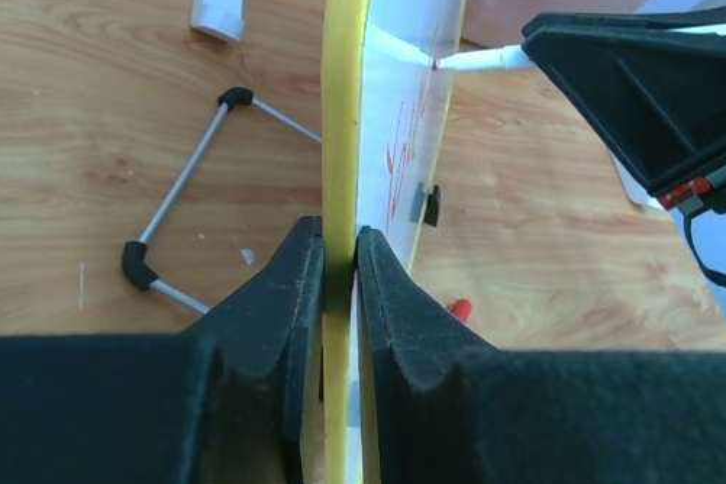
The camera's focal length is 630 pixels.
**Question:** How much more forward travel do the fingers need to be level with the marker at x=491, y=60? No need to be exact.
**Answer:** The marker at x=491, y=60 is 12cm ahead.

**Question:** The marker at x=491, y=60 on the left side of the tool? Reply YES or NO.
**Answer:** NO.

